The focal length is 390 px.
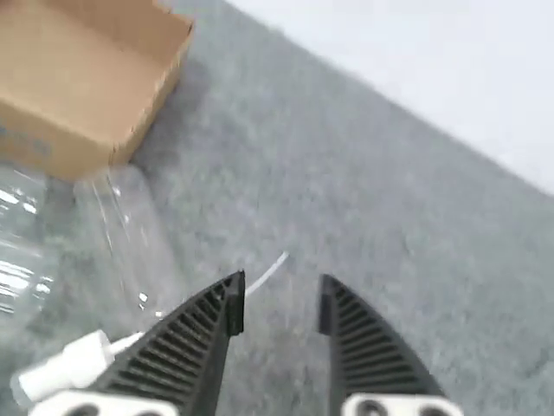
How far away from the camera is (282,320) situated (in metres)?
0.26

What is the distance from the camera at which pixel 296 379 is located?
243 millimetres

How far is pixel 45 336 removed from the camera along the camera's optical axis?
0.20 m

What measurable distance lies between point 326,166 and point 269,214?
0.08 m

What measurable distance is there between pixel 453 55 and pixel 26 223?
1.701 feet

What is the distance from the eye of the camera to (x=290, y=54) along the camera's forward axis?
45.8cm

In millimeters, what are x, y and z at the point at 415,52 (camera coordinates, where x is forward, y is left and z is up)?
(524, -174, 209)

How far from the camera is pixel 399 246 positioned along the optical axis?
370 mm

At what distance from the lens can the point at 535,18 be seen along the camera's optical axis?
1.530ft

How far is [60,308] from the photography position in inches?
8.36

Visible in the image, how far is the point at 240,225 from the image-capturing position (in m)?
0.28

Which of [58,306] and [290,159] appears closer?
[58,306]

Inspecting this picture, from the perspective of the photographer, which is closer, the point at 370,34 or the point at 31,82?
the point at 31,82

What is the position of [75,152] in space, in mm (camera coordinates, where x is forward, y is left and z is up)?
(230, 123, 33)

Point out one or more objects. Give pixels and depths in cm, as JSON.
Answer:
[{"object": "bottle", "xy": [131, 227], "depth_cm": 25.1}, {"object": "box", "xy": [112, 148], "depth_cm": 22.3}]

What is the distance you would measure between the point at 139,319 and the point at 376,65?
0.46m

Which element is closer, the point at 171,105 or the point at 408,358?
the point at 408,358

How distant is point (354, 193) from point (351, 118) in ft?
0.42
